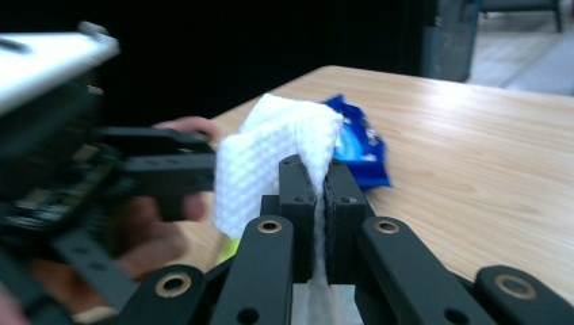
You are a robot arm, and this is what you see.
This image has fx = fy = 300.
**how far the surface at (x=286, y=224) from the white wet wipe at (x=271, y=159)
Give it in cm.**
4 centimeters.

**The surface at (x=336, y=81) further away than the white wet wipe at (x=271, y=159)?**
Yes.

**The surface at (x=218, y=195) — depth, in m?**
0.11 meters.

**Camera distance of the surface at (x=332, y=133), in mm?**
95 millimeters.

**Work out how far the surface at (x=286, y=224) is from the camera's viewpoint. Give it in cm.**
7 centimeters.

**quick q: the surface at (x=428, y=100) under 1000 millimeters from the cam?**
Yes.

